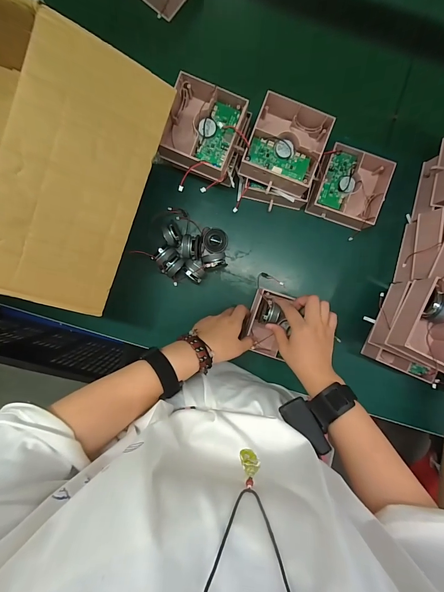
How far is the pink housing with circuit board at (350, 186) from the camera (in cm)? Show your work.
Edges: (363, 151), (337, 224)
Physical size: about 12.6 cm
Apparent size = sqrt((363 - 337)^2 + (224 - 151)^2) = 77 px
Focal length: about 300 px
Depth = focal length * physical size / apparent size = 300 * 12.6 / 77 = 49.1 cm
